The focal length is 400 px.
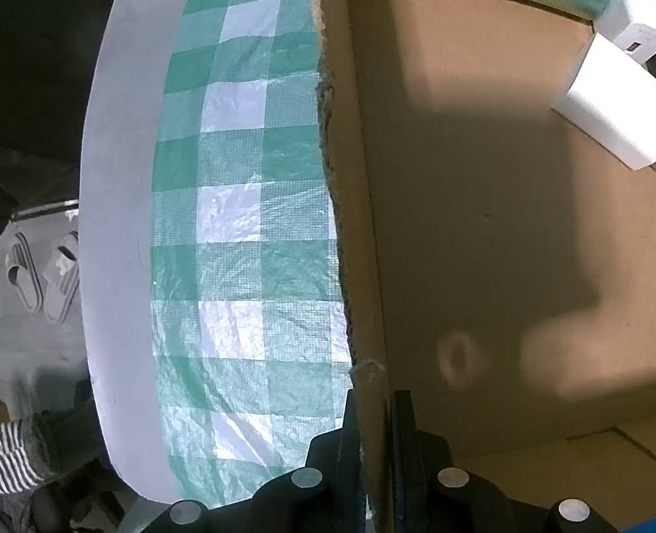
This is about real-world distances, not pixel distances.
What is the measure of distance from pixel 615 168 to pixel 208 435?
0.264m

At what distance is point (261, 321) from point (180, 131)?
0.114m

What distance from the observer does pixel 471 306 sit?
0.175 meters

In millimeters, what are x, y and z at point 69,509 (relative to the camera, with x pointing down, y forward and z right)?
(573, 682, -671)

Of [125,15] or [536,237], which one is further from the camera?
[125,15]

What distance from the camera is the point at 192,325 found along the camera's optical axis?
19.7 cm

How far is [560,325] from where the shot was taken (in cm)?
16.8

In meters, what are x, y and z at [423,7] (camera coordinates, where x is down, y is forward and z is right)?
(-0.145, 0.180, 0.048)

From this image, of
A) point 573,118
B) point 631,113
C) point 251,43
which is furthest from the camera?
point 251,43

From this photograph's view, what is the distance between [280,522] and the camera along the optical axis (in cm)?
6.1

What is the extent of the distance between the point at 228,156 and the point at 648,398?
267mm

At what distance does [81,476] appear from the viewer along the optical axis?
0.754 meters

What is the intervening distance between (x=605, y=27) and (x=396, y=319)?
198mm

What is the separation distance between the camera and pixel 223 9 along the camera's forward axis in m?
0.199

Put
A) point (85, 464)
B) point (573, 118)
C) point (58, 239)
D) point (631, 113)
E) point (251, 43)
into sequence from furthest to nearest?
point (58, 239), point (85, 464), point (251, 43), point (573, 118), point (631, 113)

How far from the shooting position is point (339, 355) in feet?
0.611

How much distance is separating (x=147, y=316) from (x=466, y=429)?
17.9 centimetres

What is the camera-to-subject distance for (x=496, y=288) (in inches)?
6.83

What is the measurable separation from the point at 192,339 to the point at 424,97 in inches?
6.71

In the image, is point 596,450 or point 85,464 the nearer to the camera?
point 596,450

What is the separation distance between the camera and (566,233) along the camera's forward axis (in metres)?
0.168

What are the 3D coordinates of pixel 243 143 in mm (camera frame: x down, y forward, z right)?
(-64, 194, -45)
